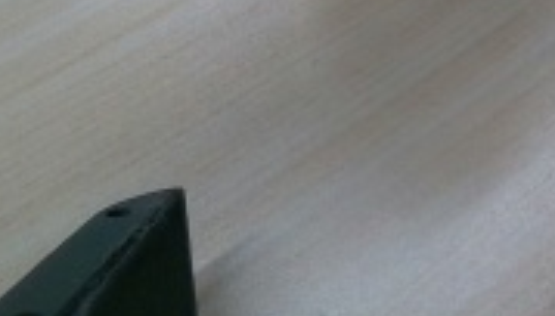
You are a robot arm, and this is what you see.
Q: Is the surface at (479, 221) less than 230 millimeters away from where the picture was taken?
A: Yes.
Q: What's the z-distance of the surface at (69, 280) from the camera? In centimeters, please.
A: It's roughly 7.1 centimeters from the lens.
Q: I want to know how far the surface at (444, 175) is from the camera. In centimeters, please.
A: Maybe 12.1 centimeters.
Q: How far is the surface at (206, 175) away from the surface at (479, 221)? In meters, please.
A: About 0.050 meters, straight-line.
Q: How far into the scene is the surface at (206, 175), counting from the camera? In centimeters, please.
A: Approximately 12.7 centimeters.
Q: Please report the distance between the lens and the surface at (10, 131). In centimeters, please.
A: About 13.7 centimeters.
